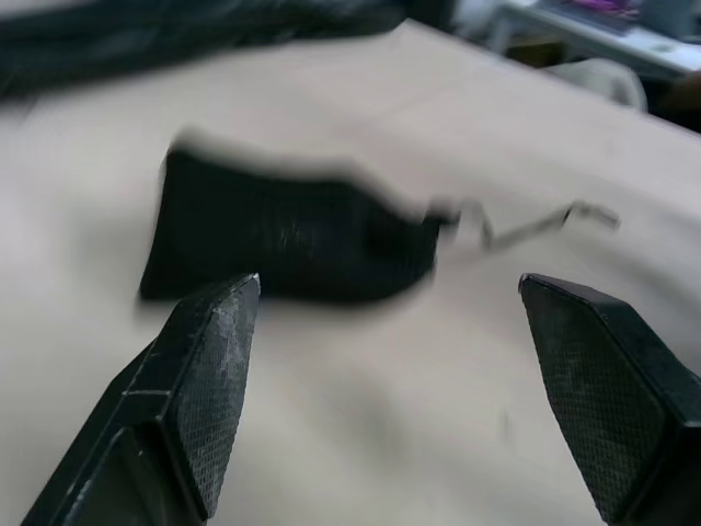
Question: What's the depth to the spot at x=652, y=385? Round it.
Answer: 6 cm

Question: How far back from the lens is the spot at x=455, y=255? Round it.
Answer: 24 cm

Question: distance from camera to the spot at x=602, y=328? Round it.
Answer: 7 cm

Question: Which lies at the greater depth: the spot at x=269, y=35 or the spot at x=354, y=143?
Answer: The spot at x=269, y=35

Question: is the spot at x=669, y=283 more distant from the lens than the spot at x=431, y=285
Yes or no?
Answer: Yes

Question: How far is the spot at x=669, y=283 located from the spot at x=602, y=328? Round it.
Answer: 26 cm

